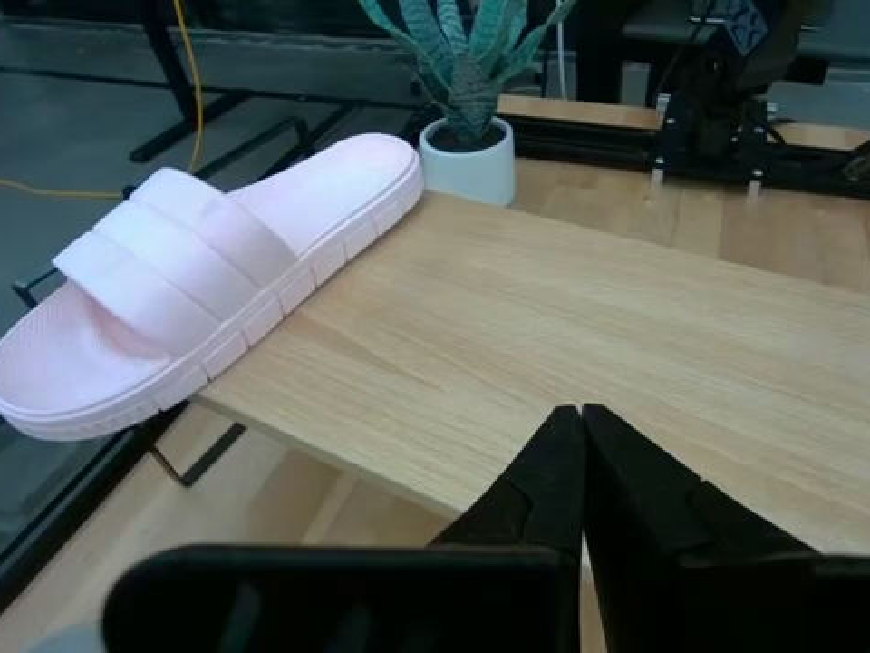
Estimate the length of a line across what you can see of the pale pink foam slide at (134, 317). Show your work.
True span ≈ 23.0 cm
Edges: (9, 422), (349, 138)
Span in pixels = √((349 - 9)² + (422 - 138)²) = 443 px
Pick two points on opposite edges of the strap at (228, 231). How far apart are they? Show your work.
True span ≈ 8.1 cm
Edges: (149, 177), (285, 270)
Span in pixels = √((285 - 149)² + (270 - 177)²) = 165 px
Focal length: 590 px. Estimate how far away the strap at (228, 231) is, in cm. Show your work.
Depth = focal length · true span / span in pixels = 590 · 8.1 / 165 = 29.0 cm
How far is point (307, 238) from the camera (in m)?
0.31
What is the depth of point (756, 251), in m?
0.59
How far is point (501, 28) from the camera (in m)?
0.55
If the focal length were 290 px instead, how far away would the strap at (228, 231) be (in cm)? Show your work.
Depth = focal length · true span / span in pixels = 290 · 8.1 / 165 = 14.2 cm
